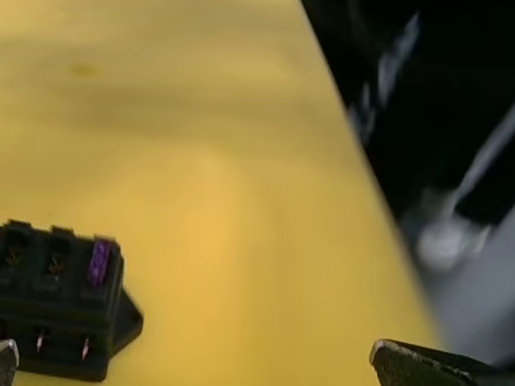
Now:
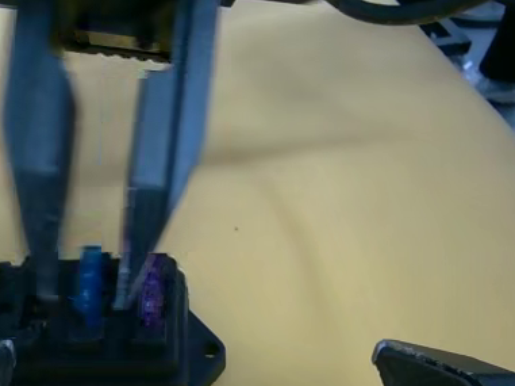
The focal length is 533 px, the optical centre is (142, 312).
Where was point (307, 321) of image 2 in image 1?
[212, 318]
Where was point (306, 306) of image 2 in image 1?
[214, 307]
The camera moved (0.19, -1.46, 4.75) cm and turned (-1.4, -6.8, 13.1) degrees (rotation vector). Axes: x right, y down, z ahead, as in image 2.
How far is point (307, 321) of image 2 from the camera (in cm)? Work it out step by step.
Same point in image 1: (212, 318)
Lens distortion: small
With the camera's turn undone = (212, 318) rotated by (1.4, 6.8, -13.1) degrees = (275, 281)
Disparity in y = 281 - 321 = -40 px
Pixels from centre = 281 - 312 = -31 px
Depth = (focal length * move down - pixels from centre * move ahead) / disparity = (533 * (-1.46) - (-31) * 4.75) / (-40) = (-778.18 - (-147.25)) / (-40) = -630.93 / (-40) = 15.8 cm
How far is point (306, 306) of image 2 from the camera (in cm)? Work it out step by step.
Same point in image 1: (214, 307)
Lens distortion: small
With the camera's turn undone = (214, 307) rotated by (1.4, 6.8, -13.1) degrees = (275, 270)
Disparity in y = 270 - 306 = -36 px
Pixels from centre = 270 - 312 = -42 px
Depth = (focal length * move down - pixels from centre * move ahead) / disparity = (533 * (-1.46) - (-42) * 4.75) / (-36) = (-778.18 - (-199.5)) / (-36) = -578.68 / (-36) = 16.1 cm
